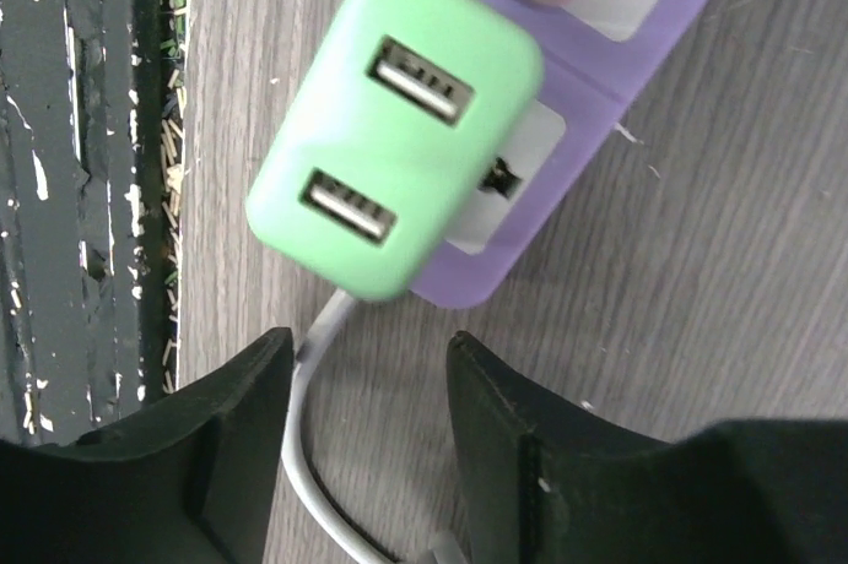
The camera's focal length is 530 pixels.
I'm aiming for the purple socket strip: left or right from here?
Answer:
right
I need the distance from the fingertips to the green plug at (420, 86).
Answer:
9.6 centimetres
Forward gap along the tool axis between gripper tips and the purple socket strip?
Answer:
1.3 centimetres
